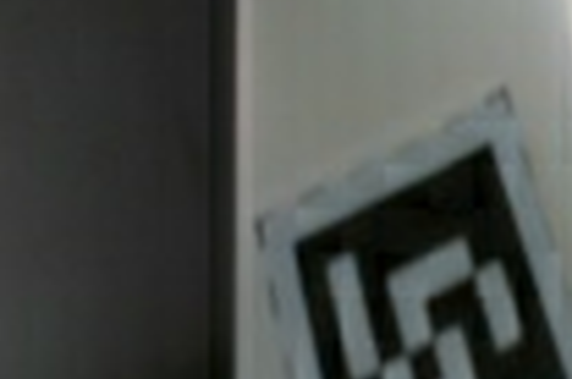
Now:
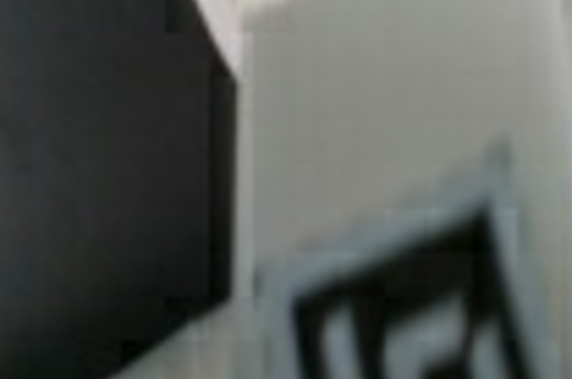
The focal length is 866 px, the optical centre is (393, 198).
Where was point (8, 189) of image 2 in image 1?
[187, 204]
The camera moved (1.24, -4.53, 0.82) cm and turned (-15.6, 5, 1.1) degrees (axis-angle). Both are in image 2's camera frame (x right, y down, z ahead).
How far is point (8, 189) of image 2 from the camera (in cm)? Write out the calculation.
In image 1: (187, 204)
Lens distortion: small
Without the rotation = (187, 204) rotated by (15.6, -5, -1.1) degrees = (94, -35)
Disparity in y = -35 - 189 = -224 px
Pixels from centre = -35 - 198 = -233 px
Depth = (focal length · move down - pixels from centre · move ahead) / disparity = (866 · (-4.53) - (-233) · 0.82) / (-224) = (-3922.98 - (-191.06)) / (-224) = -3731.92 / (-224) = 16.7 cm
